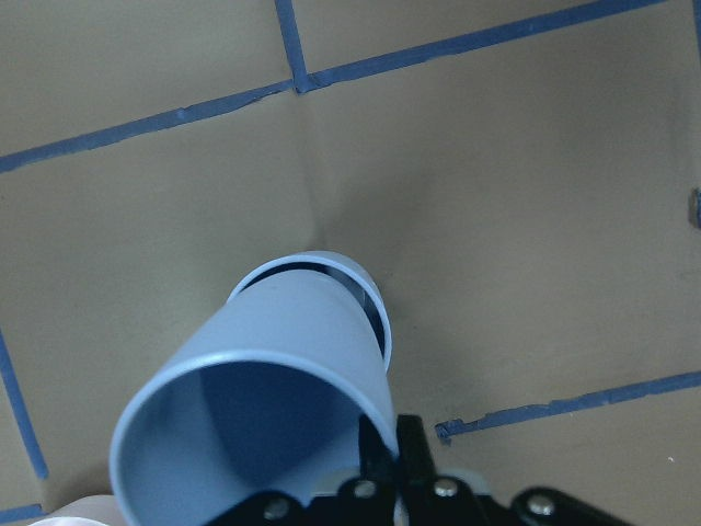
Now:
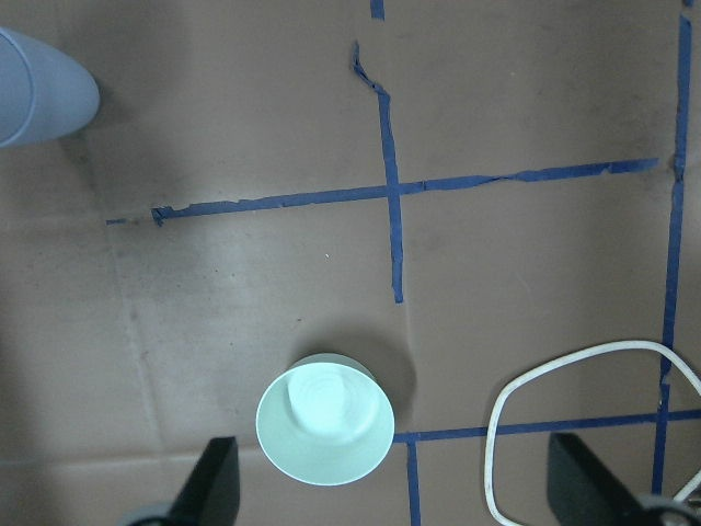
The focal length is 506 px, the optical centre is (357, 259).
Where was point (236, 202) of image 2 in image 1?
[547, 404]
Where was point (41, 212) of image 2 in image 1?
hidden
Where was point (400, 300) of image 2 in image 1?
out of view
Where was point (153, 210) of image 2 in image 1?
[438, 427]
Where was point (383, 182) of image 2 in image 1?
out of view
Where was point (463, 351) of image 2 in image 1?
out of view
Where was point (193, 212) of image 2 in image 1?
[490, 422]
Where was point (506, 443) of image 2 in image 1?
out of view
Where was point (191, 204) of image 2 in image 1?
[487, 413]
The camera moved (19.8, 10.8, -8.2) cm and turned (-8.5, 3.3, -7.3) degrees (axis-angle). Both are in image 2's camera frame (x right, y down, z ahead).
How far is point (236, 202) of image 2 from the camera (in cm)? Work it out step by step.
Match in image 1: (547, 404)
Lens distortion: small
Without the rotation = (547, 404) rotated by (8.5, -3.3, 7.3) degrees = (495, 344)
Disparity in x = 495 - 236 = 259 px
Pixels from centre = 495 - 357 = 138 px
Depth = (focal length × move right - pixels from centre × move ahead) / disparity = (506 × 19.8 - 138 × (-8.2)) / 259 = (10018.8 - (-1131.6)) / 259 = 11150.4 / 259 = 43.1 cm
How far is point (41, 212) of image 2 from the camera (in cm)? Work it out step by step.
Match in image 1: hidden, so can't triangulate
Depth ≈ 43.8 cm
